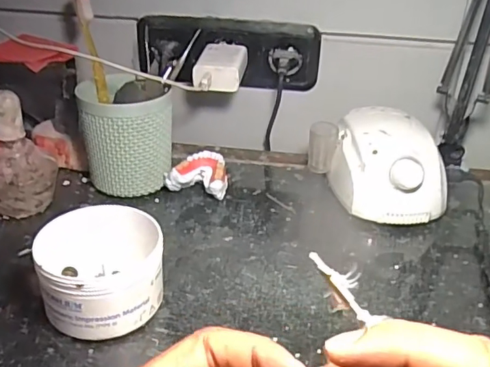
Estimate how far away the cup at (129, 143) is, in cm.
54.6
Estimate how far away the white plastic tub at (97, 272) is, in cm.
38.7
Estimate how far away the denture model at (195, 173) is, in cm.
55.9
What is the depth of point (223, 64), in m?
0.570
